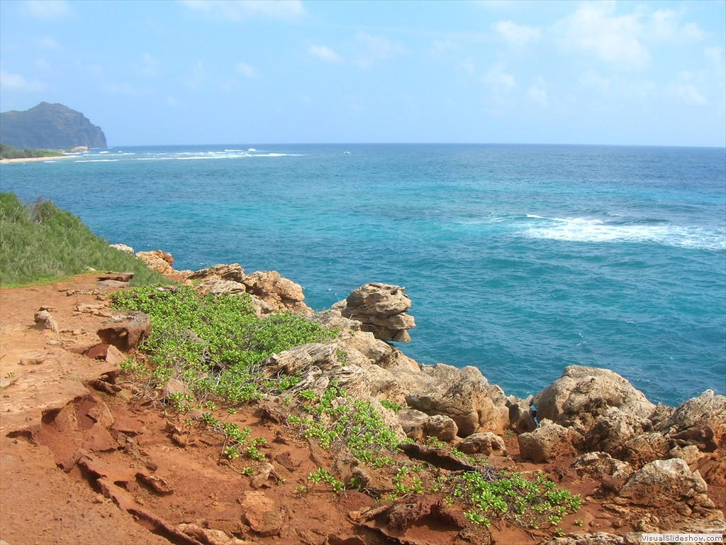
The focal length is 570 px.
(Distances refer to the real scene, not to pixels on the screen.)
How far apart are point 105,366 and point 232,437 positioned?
102 inches

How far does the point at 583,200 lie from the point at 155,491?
63.4 metres

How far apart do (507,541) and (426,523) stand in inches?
40.9

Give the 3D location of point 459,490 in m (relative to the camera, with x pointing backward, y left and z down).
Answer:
(-7.66, -1.30, 2.94)

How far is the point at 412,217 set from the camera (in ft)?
166

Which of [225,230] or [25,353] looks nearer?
[25,353]

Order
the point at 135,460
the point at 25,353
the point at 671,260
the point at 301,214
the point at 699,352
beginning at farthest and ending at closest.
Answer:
the point at 301,214 → the point at 671,260 → the point at 699,352 → the point at 25,353 → the point at 135,460

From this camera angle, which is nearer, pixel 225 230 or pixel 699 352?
pixel 699 352

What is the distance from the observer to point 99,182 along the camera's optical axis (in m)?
78.9

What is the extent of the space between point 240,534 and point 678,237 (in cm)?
4426

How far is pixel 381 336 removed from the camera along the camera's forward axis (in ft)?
69.7

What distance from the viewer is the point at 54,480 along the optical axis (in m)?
6.27

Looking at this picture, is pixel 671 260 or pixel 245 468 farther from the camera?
pixel 671 260

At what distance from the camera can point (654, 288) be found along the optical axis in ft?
98.9

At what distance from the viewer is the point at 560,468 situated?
374 inches

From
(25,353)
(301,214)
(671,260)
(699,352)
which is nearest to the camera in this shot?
(25,353)

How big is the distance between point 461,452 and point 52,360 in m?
6.98

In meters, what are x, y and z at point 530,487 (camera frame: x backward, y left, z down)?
(-7.79, -2.31, 2.96)

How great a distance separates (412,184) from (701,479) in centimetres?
7291

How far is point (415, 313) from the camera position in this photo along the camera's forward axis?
2645cm

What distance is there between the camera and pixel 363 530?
6594 millimetres

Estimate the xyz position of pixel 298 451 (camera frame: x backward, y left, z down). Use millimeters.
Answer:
(-8484, 974, 2688)

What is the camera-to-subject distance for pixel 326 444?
8.71 metres
